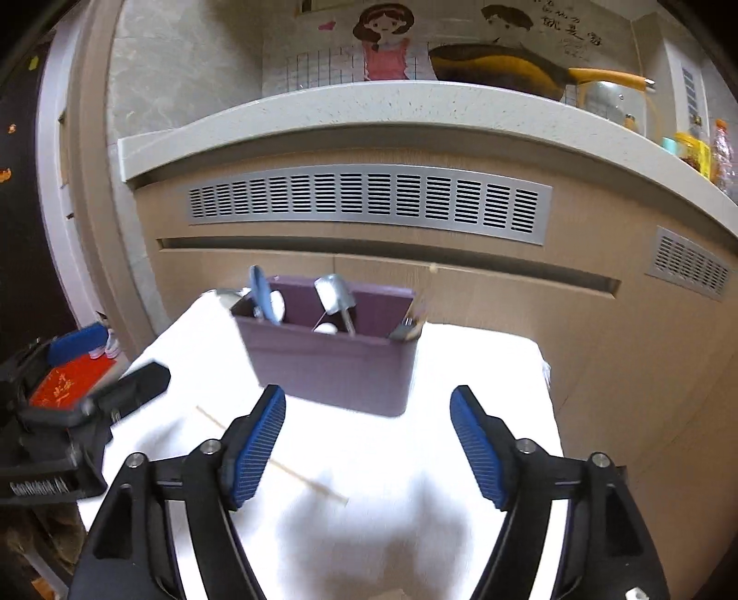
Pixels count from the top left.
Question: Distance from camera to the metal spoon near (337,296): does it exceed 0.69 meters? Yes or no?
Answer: no

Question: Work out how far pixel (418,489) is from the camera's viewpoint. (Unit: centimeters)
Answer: It's 21.4 centimeters away.

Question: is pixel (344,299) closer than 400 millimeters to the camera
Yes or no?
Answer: yes

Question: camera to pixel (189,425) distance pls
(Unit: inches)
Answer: Depth: 10.2 inches.

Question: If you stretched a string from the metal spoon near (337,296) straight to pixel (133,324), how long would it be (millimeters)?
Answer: Roughly 578 millimeters.

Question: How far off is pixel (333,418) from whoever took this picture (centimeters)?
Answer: It's about 28.2 centimeters away.

